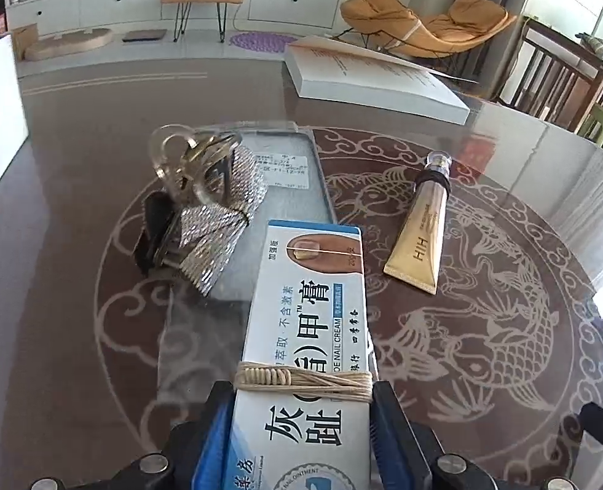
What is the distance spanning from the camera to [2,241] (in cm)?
18.6

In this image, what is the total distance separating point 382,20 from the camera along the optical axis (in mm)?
1677

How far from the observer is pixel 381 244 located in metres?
0.238

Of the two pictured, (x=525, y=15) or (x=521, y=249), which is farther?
(x=525, y=15)

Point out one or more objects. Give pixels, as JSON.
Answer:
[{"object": "round brown glass-topped table", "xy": [63, 251]}]

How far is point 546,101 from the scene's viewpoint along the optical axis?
1870 mm

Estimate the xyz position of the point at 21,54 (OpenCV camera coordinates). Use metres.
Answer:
(-1.858, -1.380, 1.811)

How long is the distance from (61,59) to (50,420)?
250.6 cm

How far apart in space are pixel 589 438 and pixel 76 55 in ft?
8.763

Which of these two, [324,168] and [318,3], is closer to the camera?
[324,168]

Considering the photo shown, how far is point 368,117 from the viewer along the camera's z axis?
377 millimetres

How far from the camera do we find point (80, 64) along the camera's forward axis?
1.753 metres

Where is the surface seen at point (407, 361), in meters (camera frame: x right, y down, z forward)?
(0.054, 0.058, 0.180)

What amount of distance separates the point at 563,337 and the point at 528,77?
7.918ft

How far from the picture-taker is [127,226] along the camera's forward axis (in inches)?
8.31

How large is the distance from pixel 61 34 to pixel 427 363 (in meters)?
3.049

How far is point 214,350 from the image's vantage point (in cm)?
16.5

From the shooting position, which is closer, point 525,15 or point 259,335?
point 259,335
